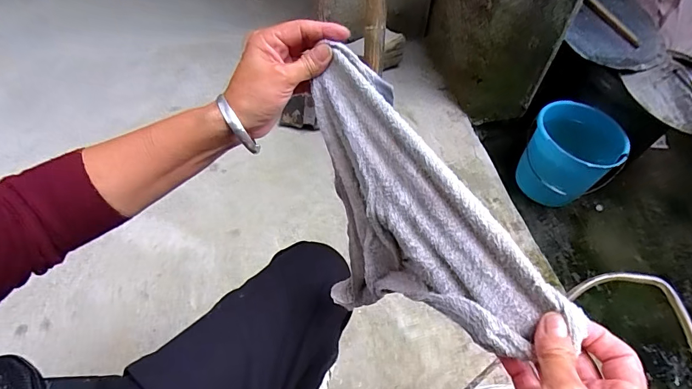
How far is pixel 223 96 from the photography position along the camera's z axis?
13.60 inches

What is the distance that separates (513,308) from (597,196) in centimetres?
145.4

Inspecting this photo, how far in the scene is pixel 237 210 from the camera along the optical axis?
108.5cm

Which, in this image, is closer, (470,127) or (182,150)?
(182,150)

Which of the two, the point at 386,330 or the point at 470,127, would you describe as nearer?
the point at 386,330

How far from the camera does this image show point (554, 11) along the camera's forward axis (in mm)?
1144

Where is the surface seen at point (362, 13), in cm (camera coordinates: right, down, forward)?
(6.6, -71.7, 158.3)

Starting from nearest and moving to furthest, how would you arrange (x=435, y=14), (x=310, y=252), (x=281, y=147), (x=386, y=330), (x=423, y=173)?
(x=423, y=173) < (x=310, y=252) < (x=386, y=330) < (x=281, y=147) < (x=435, y=14)

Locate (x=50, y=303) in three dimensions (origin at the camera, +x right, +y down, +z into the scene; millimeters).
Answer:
(-640, 237, 867)

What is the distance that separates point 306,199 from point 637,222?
1.19 metres

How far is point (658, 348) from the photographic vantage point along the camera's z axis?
1.11 metres

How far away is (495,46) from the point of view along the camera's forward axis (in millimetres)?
1200

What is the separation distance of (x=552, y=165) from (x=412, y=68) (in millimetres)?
584

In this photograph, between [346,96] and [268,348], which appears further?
[268,348]

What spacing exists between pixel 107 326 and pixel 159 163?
0.68 meters

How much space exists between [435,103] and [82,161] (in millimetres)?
1216

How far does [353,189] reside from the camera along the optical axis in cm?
36.3

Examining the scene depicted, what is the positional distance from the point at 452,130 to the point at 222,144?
108.2 centimetres

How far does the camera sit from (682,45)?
5.013 feet

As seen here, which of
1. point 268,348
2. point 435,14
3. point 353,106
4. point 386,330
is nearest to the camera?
point 353,106

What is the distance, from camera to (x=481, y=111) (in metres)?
1.43

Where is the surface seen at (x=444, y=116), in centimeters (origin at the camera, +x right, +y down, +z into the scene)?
(33.6, -26.5, 135.8)

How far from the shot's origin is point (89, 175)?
340 millimetres
